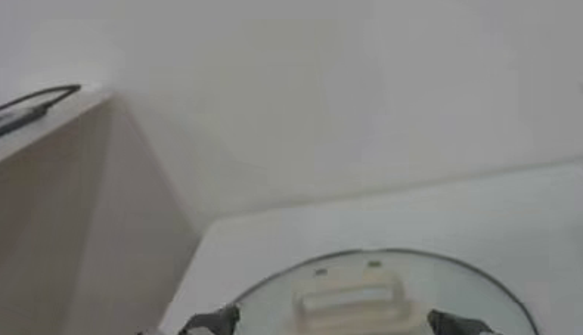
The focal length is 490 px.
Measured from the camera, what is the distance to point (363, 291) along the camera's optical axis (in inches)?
13.94

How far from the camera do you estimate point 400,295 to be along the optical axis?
353 millimetres

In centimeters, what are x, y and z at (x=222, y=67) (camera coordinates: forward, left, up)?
(58.8, 8.1, 11.8)

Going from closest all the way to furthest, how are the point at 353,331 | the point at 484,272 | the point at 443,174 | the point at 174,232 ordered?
1. the point at 353,331
2. the point at 484,272
3. the point at 443,174
4. the point at 174,232

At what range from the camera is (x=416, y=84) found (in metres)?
0.578

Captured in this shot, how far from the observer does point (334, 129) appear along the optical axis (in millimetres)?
606

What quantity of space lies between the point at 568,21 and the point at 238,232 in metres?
0.456

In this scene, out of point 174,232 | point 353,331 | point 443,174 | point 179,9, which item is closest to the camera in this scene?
point 353,331

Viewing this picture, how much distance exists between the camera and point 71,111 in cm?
51.1

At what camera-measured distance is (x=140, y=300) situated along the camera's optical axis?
719mm

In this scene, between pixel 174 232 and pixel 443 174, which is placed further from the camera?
pixel 174 232

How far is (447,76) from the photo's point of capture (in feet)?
1.873

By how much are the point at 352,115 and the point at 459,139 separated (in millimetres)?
138

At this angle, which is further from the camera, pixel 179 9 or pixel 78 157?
pixel 78 157

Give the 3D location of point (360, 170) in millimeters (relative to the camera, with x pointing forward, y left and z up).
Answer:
(623, -90, -4)

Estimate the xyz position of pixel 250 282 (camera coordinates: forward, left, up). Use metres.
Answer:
(0.497, 0.042, -0.119)

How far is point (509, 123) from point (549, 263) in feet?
0.714

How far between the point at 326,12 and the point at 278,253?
10.84 inches

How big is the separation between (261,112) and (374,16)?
173mm

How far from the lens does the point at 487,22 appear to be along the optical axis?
0.546 metres

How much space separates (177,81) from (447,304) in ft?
1.309

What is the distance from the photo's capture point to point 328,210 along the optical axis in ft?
2.003

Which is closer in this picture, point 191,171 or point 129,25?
point 129,25
